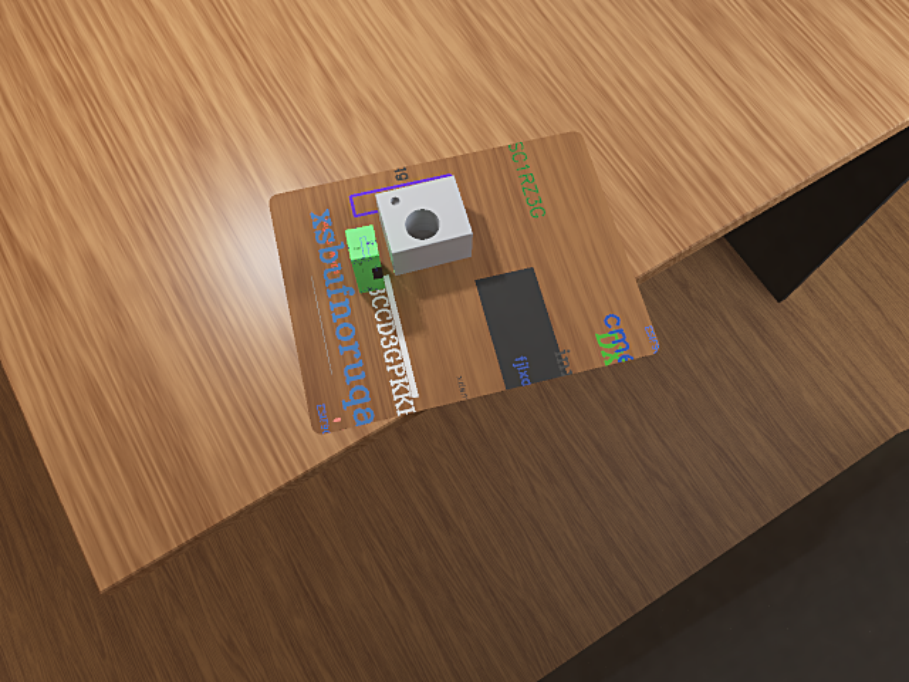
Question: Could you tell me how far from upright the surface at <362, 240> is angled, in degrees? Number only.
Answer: 90

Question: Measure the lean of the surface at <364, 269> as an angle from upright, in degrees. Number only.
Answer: 0

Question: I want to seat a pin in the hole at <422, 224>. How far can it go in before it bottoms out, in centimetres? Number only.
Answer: 4.4

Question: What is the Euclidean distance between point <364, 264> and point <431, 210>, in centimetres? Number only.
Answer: 9.3

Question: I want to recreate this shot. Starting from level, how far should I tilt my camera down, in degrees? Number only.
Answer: 70

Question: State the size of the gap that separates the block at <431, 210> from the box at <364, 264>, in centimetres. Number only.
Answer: 1.2

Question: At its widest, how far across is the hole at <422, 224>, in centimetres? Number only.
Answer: 3.5

